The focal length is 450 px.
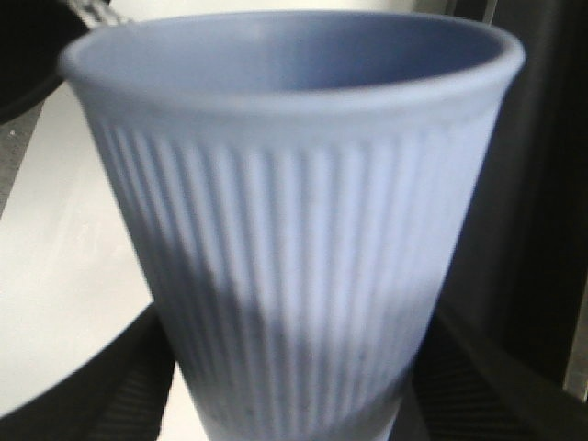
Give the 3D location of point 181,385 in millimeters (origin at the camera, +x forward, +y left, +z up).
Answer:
(76, 20, -29)

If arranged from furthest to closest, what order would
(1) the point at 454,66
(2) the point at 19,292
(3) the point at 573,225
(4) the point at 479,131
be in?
(2) the point at 19,292 → (3) the point at 573,225 → (1) the point at 454,66 → (4) the point at 479,131

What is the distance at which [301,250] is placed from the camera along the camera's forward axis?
0.204ft

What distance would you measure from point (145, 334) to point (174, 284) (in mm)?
24

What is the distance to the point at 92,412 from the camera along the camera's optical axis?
68mm

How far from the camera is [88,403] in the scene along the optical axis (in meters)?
0.070

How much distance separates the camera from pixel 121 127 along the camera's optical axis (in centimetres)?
5.7

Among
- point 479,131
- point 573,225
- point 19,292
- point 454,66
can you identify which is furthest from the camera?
point 19,292

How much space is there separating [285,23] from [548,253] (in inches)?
11.57

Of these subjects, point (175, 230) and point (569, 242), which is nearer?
point (175, 230)

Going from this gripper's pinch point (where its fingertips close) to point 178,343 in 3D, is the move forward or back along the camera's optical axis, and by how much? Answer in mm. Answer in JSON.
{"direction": "back", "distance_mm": 30}

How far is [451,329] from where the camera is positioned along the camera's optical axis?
0.089 metres

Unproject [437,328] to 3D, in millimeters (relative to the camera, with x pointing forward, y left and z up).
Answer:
(93, -29, -24)

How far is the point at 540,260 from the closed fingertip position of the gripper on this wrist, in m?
0.272

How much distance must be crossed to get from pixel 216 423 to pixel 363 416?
1.22 inches

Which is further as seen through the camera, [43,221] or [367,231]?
[43,221]

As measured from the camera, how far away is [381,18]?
0.096m

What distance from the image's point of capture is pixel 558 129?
0.344 metres

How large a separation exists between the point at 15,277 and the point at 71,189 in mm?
86

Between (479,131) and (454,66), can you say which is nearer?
(479,131)

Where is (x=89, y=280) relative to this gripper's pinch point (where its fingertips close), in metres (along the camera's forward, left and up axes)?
(0.265, 0.176, -0.027)

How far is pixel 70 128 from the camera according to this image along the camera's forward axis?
39.5cm

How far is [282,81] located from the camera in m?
0.108

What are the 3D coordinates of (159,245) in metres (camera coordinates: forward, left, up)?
(0.069, 0.021, -0.005)

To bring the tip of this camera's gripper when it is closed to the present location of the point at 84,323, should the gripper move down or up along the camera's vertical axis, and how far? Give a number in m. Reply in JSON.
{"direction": "down", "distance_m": 0.062}

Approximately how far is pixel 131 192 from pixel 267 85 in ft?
0.177
